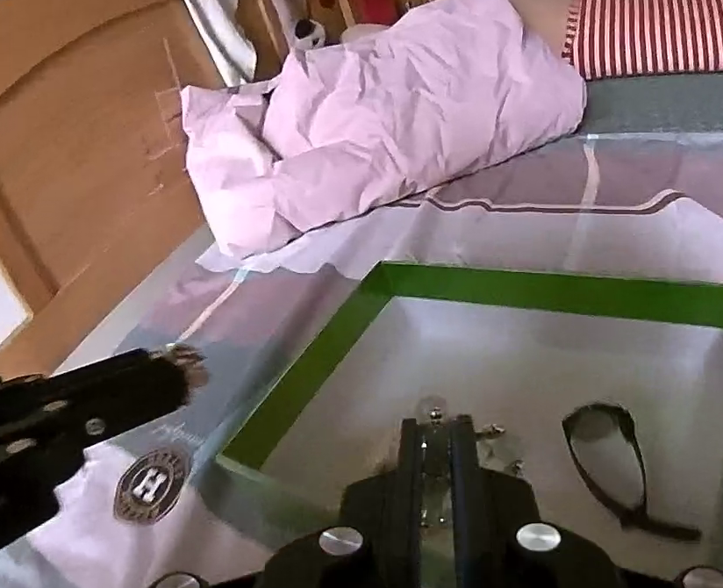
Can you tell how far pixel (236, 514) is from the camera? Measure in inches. 14.2 in
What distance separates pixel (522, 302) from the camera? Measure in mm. 373 mm
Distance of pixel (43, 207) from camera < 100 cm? yes
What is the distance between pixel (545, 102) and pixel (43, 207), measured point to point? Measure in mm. 646 mm
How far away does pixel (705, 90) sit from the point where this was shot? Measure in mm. 690 mm
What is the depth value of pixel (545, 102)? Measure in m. 0.641 m
